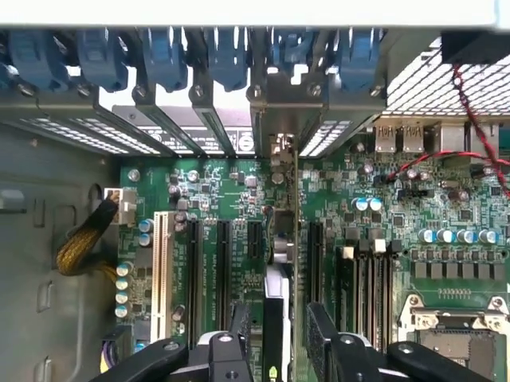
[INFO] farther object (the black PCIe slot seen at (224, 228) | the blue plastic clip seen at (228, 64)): black PCIe slot
